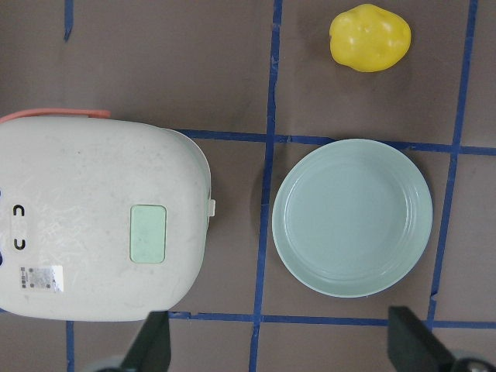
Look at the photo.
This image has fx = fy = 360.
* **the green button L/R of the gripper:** left
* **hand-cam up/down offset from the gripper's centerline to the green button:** up: 0.9 inches
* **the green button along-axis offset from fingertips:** 4.4 inches
